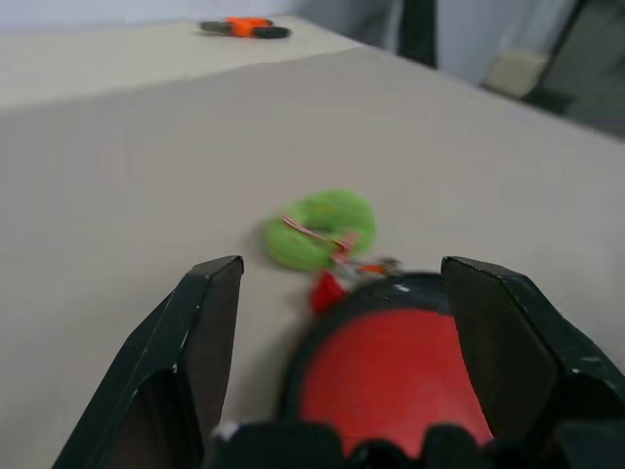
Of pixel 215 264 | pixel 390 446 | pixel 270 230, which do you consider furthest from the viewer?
pixel 270 230

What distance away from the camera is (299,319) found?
0.665 ft

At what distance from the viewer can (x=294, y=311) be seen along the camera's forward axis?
207 millimetres

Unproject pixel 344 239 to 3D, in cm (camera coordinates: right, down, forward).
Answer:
(1.9, 0.2, 22.9)

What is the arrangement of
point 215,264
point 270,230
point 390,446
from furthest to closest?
point 270,230, point 215,264, point 390,446

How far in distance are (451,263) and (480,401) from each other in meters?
0.035

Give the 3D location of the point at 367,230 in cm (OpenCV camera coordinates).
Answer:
(3.4, -0.4, 24.0)

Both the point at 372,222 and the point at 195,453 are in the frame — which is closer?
the point at 195,453

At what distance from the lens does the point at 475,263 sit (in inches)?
3.67

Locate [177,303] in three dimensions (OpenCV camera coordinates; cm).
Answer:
(-2.5, 1.2, 7.1)

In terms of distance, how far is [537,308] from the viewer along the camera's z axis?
7.0cm

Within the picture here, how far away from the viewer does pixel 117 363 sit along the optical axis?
62mm

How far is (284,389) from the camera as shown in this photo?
0.162 m

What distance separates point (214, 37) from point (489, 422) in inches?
24.49

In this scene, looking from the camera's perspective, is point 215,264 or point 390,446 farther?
point 215,264

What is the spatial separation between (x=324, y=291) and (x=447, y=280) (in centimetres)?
10.8

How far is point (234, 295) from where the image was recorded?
9.5cm

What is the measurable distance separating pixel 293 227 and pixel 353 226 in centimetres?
4.0

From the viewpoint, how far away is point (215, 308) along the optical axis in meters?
0.077

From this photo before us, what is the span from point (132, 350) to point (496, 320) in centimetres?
6.8

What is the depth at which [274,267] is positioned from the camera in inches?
8.98

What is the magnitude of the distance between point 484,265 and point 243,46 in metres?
0.566
